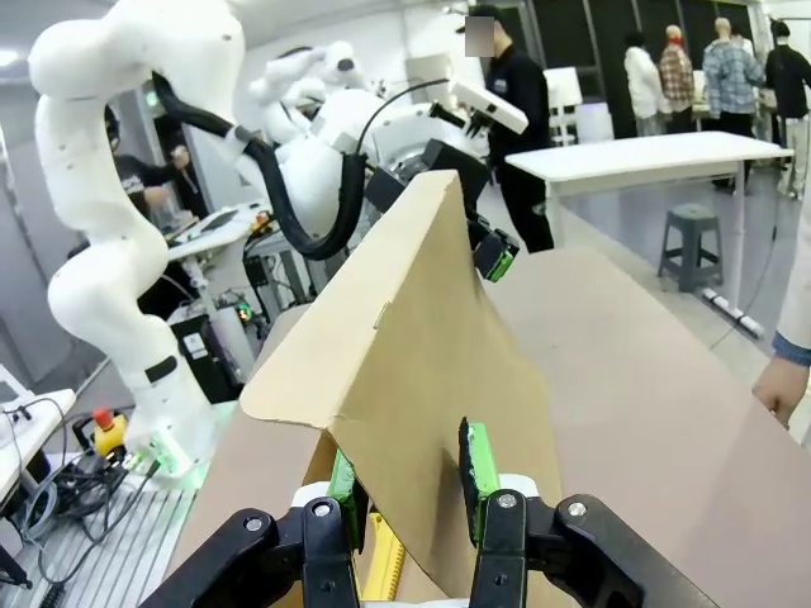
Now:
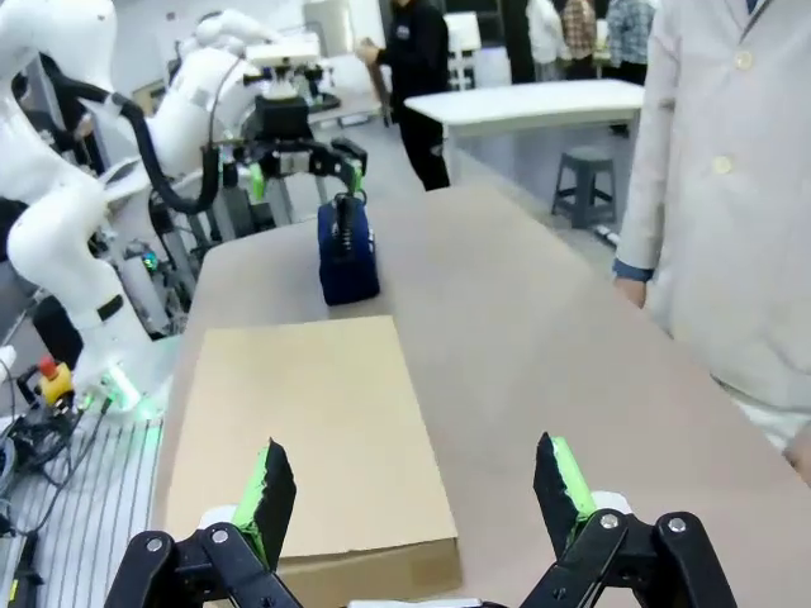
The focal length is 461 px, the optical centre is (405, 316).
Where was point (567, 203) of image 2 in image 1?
[673, 264]
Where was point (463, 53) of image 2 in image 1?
[564, 109]
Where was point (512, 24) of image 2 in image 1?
[611, 78]
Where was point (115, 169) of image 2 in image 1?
[212, 217]
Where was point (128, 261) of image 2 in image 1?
[220, 311]
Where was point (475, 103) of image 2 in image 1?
[578, 159]
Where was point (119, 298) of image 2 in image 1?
[172, 359]
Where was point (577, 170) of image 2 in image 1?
[683, 229]
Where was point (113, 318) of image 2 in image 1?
[165, 379]
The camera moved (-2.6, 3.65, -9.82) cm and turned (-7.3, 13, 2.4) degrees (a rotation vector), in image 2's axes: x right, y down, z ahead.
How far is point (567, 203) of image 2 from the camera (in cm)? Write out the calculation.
Same point in image 1: (673, 264)
Lens distortion: too large to triangulate
Estimated depth ~ 264.8 cm
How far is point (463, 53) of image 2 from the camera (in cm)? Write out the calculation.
Same point in image 1: (564, 109)
Lens distortion: too large to triangulate
Estimated depth ~ 438.9 cm
